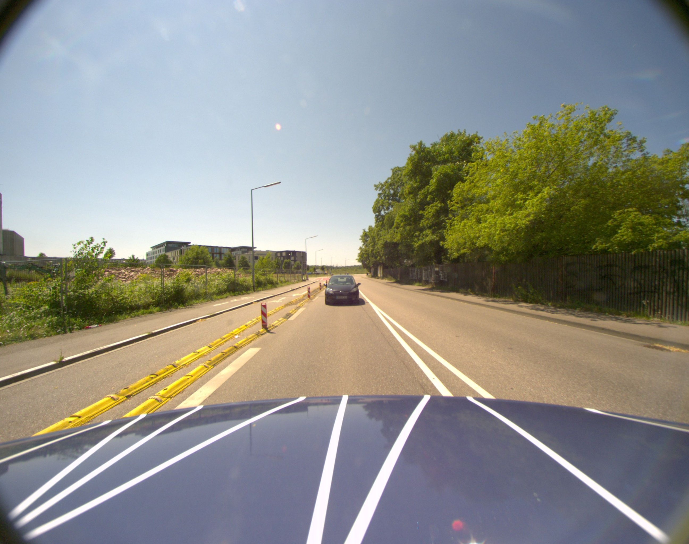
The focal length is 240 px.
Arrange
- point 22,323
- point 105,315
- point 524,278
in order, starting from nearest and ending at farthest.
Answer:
point 22,323 < point 105,315 < point 524,278

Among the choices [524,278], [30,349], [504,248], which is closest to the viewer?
[30,349]

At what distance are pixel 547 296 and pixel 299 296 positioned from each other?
14.5 metres

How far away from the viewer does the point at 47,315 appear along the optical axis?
6.67 meters

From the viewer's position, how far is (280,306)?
1262 cm

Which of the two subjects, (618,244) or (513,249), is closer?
(618,244)

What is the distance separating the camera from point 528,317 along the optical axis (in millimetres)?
8553

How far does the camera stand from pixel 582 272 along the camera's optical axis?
9.17 m

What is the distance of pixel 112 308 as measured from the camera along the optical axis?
8.43 meters

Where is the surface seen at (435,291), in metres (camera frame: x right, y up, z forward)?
(6.88, -1.30, 18.60)

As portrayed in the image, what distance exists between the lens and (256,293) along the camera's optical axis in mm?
19205

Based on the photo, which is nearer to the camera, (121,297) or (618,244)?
(618,244)

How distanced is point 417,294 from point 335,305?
8080 mm

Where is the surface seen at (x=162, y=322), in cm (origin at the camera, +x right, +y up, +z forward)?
(-633, -164, 837)

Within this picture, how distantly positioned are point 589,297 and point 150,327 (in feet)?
49.8

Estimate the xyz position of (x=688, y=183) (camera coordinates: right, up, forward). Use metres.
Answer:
(11.87, 3.16, 8.38)

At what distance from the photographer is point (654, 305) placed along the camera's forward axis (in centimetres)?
719

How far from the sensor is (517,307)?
10.6m

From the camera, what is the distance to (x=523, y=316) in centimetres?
877

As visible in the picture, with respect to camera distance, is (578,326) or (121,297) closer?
(578,326)

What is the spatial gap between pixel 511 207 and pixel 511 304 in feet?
14.7

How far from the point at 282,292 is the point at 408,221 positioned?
1216cm

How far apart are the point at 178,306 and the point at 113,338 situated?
5206mm
